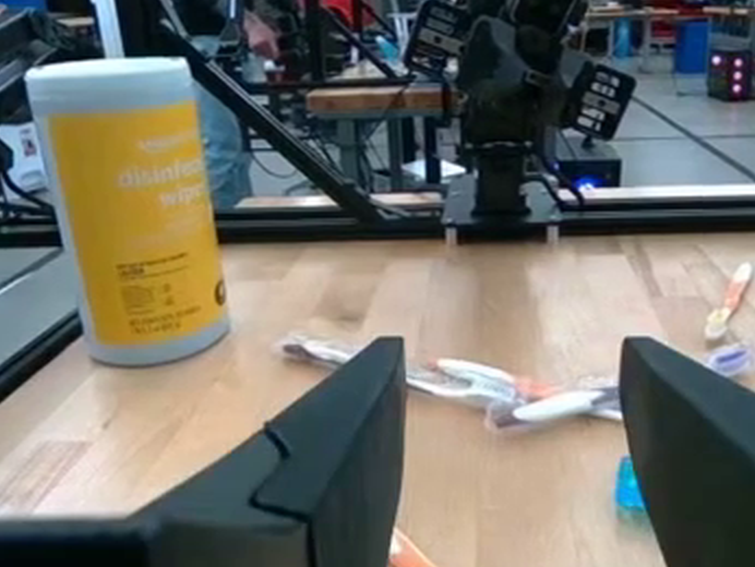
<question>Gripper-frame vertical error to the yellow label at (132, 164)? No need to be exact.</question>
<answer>Move 6 cm down.</answer>
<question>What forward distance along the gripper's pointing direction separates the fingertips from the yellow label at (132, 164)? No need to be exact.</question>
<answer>Something like 36 cm.</answer>
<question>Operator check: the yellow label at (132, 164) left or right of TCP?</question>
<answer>Easy: left.</answer>
